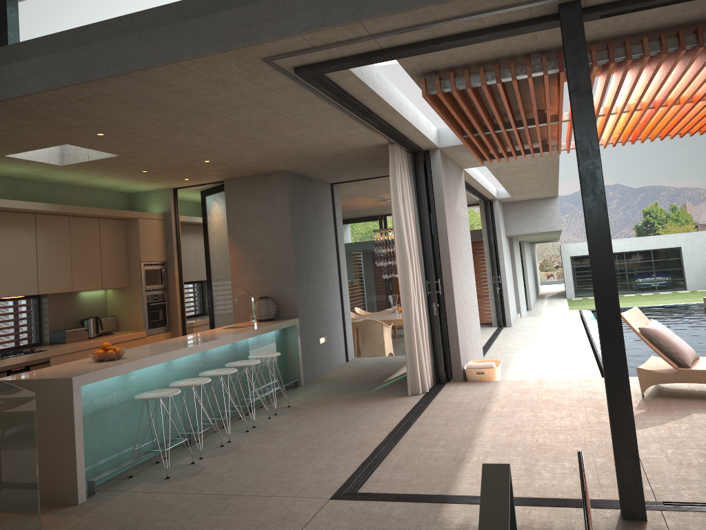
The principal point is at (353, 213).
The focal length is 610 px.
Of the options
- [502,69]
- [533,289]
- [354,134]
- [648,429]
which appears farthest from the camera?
[533,289]

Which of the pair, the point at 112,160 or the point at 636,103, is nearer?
the point at 636,103

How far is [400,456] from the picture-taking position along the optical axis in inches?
192

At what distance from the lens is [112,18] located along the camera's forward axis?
4.52 m

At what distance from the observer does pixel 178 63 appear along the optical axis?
4019mm

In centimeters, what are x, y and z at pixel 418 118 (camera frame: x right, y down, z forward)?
(72, -106, 674)

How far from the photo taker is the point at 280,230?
851 centimetres

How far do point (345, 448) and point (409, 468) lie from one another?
77cm

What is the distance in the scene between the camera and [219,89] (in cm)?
465

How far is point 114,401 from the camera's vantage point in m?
5.06

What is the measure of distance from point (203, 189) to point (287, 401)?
3823mm

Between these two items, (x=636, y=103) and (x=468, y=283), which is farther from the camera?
(x=468, y=283)

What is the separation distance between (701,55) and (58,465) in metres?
5.58

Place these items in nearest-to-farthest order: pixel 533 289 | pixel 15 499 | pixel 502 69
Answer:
pixel 15 499 < pixel 502 69 < pixel 533 289

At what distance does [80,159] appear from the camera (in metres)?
6.79

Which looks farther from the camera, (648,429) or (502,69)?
(648,429)

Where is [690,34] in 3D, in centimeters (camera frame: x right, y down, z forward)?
(242, -128, 436)

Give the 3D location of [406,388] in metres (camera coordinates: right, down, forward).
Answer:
(0.65, 2.12, 7.43)

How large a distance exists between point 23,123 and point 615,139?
6431 mm

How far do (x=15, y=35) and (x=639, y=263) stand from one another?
30.7 metres

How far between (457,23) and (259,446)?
13.0 feet

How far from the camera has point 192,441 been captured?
5846 millimetres

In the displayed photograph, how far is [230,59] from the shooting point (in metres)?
4.04
